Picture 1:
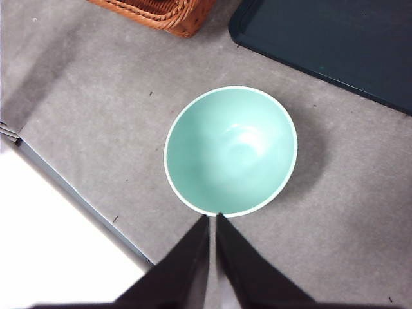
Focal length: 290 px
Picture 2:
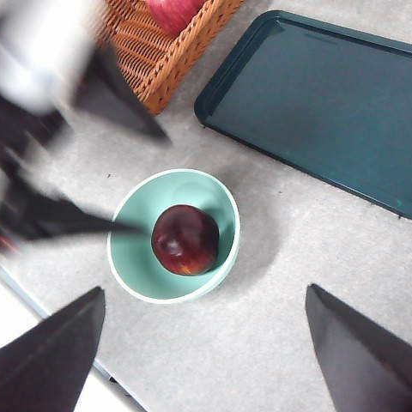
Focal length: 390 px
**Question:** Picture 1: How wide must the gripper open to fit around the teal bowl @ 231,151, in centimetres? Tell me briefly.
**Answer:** 11.6 cm, roughly.

